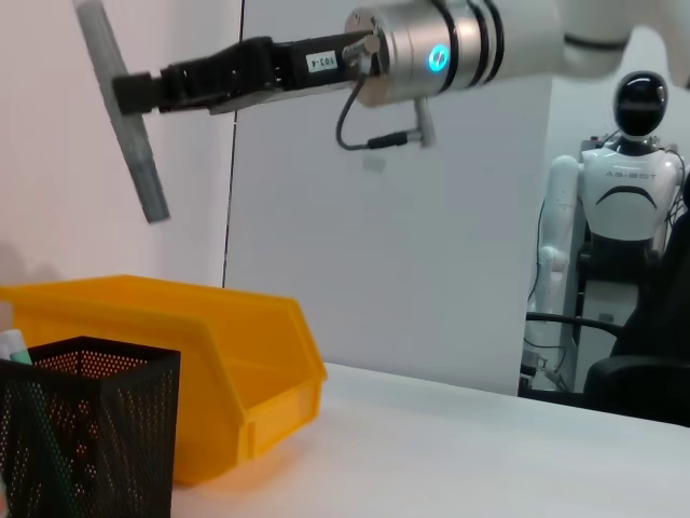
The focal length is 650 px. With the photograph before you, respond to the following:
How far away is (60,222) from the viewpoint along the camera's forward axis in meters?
0.628

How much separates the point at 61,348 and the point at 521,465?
36.8 centimetres

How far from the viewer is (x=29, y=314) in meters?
0.482

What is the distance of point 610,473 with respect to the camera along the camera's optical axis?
21.54 inches

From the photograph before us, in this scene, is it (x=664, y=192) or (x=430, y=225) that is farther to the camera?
(x=664, y=192)

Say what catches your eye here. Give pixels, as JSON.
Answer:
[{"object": "art knife", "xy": [130, 113]}]

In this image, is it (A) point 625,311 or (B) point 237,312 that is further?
(A) point 625,311

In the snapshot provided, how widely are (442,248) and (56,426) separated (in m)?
0.551

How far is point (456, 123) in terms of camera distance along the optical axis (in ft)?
2.572

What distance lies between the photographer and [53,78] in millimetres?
599

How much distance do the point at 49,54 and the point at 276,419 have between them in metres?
0.388

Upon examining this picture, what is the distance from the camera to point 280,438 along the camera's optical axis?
0.473 meters

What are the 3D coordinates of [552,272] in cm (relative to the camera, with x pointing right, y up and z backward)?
(74.3, -3.7, -228.3)

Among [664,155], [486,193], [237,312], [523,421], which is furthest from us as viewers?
[664,155]

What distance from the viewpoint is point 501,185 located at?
776 mm

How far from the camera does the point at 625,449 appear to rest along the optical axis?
2.000ft

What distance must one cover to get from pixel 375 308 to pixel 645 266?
167.0cm

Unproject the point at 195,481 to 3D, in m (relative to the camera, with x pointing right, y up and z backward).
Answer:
(-0.095, -0.147, -0.442)
